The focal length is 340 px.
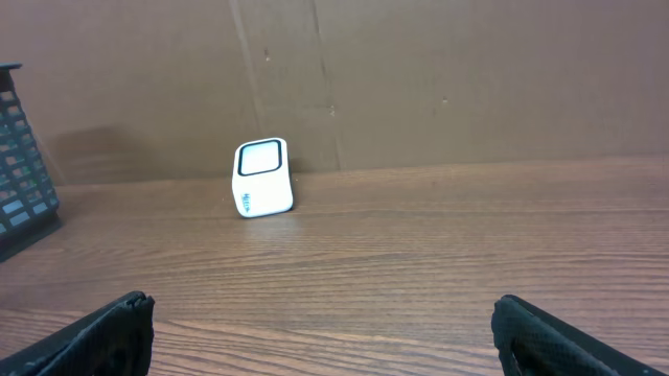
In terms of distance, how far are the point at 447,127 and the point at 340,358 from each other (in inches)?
16.63

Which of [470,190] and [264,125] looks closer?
[470,190]

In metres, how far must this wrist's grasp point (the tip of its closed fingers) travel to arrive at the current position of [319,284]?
0.291

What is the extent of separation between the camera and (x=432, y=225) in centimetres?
44.3

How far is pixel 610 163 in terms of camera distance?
0.514 metres

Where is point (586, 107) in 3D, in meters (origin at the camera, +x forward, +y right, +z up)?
(0.512, 0.390, 0.122)

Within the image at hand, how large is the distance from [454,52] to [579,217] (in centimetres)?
29.2

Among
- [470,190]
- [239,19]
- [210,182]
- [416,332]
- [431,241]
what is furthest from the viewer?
[210,182]

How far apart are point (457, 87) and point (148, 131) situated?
0.623 m

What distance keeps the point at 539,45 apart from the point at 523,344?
54.1cm

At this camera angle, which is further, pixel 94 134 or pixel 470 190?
pixel 94 134

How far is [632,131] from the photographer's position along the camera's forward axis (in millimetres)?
512

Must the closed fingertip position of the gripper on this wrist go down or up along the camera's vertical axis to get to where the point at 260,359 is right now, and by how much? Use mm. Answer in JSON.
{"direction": "down", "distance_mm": 119}

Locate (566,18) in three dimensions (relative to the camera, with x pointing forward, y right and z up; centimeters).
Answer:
(47.0, 32.9, 23.6)

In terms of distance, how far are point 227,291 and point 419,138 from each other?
39.9cm

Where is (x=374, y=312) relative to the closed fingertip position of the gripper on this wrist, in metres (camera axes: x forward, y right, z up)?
(0.232, 0.042, -0.087)

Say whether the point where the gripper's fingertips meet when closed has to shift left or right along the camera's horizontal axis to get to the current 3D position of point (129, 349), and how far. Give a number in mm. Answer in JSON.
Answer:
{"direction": "left", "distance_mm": 47}

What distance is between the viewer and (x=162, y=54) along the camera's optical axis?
63.9 centimetres

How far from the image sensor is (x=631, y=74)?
0.481m

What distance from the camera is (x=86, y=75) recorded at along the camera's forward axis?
70.4 centimetres

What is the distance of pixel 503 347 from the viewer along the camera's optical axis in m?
0.092

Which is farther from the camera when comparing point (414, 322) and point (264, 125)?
point (264, 125)

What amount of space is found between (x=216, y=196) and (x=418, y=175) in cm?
36.9

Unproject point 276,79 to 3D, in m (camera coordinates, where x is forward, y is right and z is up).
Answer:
(0.607, -0.098, 0.191)

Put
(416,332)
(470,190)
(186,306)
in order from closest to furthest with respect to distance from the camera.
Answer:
1. (416,332)
2. (186,306)
3. (470,190)

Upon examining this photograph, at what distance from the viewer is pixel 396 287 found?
13.87 inches

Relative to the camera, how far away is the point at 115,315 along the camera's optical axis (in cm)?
7.6
